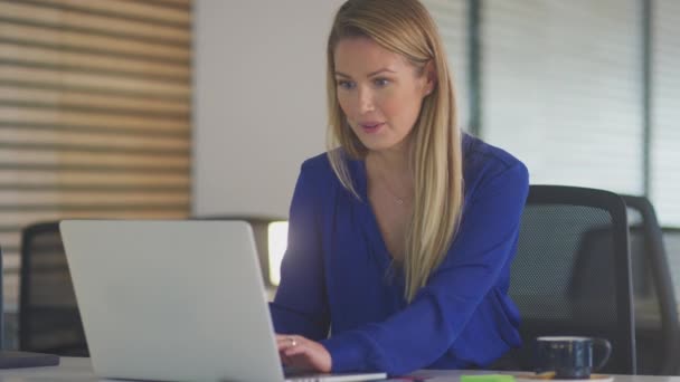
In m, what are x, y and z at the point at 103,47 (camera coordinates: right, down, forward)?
(-0.91, -0.55, 7.72)

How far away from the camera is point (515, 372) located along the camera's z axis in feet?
9.96

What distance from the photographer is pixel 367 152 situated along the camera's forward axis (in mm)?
3823

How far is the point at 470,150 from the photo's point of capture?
12.0 ft

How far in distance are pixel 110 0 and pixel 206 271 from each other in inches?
208

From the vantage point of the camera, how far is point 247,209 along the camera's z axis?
826 centimetres

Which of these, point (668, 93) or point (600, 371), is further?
point (668, 93)

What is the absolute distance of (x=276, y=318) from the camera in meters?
3.72

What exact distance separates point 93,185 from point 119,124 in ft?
0.92

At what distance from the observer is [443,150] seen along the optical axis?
3.52m

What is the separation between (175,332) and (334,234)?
41.7 inches

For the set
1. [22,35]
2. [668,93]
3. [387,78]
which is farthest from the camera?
[668,93]

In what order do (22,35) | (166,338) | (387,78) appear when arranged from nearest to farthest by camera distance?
1. (166,338)
2. (387,78)
3. (22,35)

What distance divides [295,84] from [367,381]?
5506mm

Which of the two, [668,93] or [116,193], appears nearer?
[116,193]

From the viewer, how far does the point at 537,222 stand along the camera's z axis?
12.3 feet

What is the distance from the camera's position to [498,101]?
9.59m

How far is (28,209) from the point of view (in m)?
7.39

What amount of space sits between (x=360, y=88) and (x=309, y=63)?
489 centimetres

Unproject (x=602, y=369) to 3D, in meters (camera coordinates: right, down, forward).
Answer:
(0.48, 0.32, 3.64)

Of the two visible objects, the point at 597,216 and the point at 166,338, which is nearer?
the point at 166,338

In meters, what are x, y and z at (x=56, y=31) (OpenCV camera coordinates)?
(-1.06, -0.60, 7.49)

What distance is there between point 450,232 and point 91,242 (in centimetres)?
85
